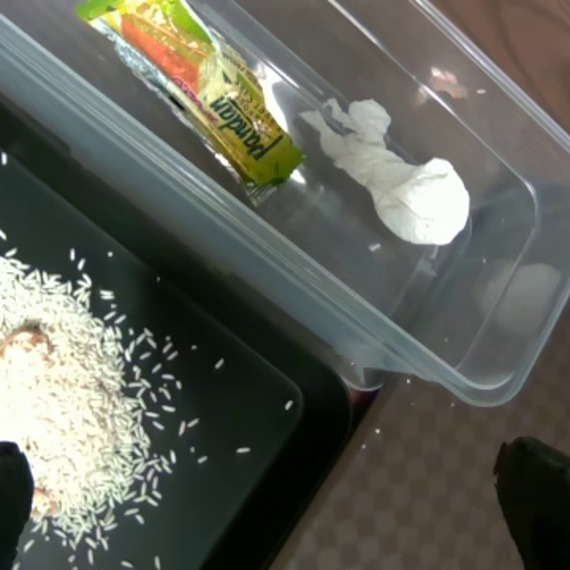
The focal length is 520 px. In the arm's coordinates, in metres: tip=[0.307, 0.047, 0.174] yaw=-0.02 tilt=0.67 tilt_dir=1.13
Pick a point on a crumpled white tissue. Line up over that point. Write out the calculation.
Crumpled white tissue: pixel (399, 174)
Spot straight below the gripper: (148, 399)
Gap right in the image ≈ 0.126 m
Gap up in the image ≈ 0.122 m
Image right, in the arm's axes = (cos(yaw), sin(yaw)) = (cos(-0.02), sin(-0.02)) = (1.000, -0.020)
Image up, in the arm's axes = (-sin(yaw), cos(yaw)) = (0.020, 1.000)
Move = gap right · image right + gap up · image up = 0.126 · (1.000, -0.020) + 0.122 · (0.020, 1.000) = (0.128, 0.119) m
New position = tip + move = (0.307, 0.047) + (0.128, 0.119) = (0.435, 0.166) m
Length of the move = √(0.128² + 0.119²) = 0.175 m
Lined up before the move (within 0.02 m)? 0.175 ≥ 0.02, so no
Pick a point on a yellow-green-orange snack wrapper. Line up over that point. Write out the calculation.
Yellow-green-orange snack wrapper: pixel (201, 95)
Spot straight below the gripper: (148, 399)
Gap right in the image ≈ 0.019 m
Gap up in the image ≈ 0.161 m
Image right, in the arm's axes = (cos(yaw), sin(yaw)) = (cos(-0.02), sin(-0.02)) = (1.000, -0.020)
Image up, in the arm's axes = (-sin(yaw), cos(yaw)) = (0.020, 1.000)
Move = gap right · image right + gap up · image up = 0.019 · (1.000, -0.020) + 0.161 · (0.020, 1.000) = (0.022, 0.161) m
New position = tip + move = (0.307, 0.047) + (0.022, 0.161) = (0.329, 0.208) m
Length of the move = √(0.022² + 0.161²) = 0.162 m
Lined up before the move (within 0.02 m)? 0.162 ≥ 0.02, so no
